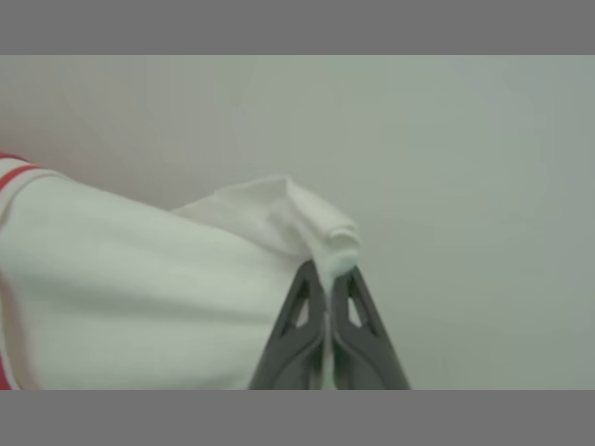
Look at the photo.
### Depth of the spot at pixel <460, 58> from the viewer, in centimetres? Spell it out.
Twenty-two centimetres.

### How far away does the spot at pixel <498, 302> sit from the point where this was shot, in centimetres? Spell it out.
Twenty-seven centimetres.

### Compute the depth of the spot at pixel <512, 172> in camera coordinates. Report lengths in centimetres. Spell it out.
Twenty-three centimetres.

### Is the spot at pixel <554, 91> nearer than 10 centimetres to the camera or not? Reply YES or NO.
NO.

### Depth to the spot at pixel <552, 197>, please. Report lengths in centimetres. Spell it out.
Twenty-four centimetres.

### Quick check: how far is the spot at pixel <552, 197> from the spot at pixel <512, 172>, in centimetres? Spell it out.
Three centimetres.

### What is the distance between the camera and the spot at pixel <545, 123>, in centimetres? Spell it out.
Twenty-two centimetres.

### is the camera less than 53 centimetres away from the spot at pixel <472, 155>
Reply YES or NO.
YES.

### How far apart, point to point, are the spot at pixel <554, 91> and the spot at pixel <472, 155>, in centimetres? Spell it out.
Five centimetres.

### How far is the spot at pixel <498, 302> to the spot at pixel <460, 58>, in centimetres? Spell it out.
Sixteen centimetres.

